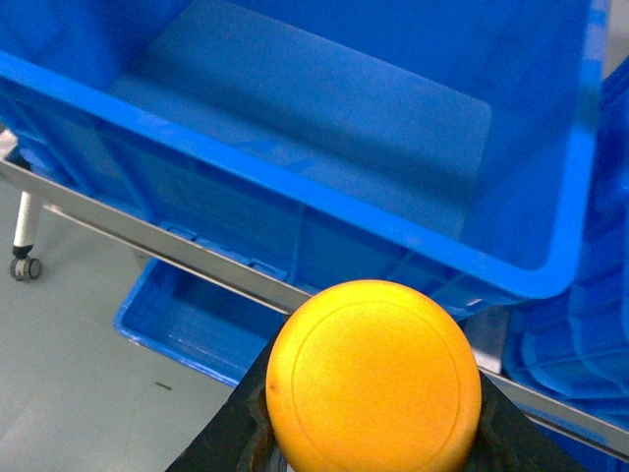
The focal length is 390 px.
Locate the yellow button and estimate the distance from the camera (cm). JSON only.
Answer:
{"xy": [373, 374], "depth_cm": 6.7}

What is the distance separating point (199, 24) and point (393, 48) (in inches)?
9.14

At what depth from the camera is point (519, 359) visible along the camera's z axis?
327 millimetres

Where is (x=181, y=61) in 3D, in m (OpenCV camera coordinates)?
(-0.157, -0.209, 0.440)

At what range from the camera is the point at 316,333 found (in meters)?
0.070

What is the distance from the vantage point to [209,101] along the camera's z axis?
1.390 feet

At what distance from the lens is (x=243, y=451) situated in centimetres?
6.0

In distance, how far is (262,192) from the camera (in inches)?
8.42

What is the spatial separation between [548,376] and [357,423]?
0.307m

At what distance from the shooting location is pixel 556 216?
215mm

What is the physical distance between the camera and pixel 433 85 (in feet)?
1.522

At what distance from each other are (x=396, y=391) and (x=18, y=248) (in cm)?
120.1

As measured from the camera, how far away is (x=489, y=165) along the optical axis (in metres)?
0.387

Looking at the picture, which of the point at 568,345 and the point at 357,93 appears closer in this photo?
the point at 568,345

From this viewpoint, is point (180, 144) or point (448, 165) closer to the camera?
point (180, 144)

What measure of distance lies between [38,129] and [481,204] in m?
0.356

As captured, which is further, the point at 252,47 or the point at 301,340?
the point at 252,47

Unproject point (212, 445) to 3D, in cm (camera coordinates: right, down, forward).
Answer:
(-1.7, 3.1, 6.1)
